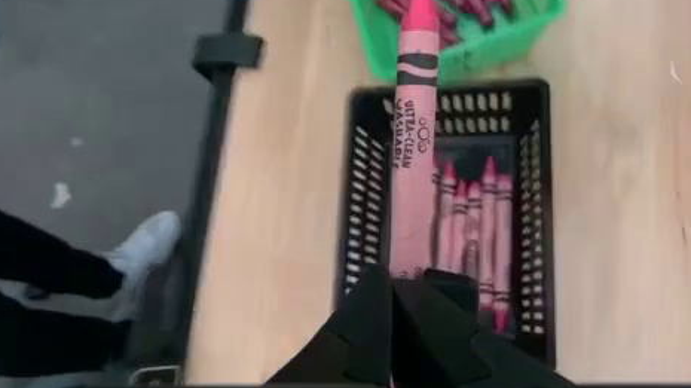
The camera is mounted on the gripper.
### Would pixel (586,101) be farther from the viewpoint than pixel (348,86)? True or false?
False.

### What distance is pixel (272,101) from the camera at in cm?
36.6 centimeters.

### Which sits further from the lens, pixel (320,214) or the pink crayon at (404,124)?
Pixel (320,214).

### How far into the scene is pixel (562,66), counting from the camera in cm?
31.2 centimeters.

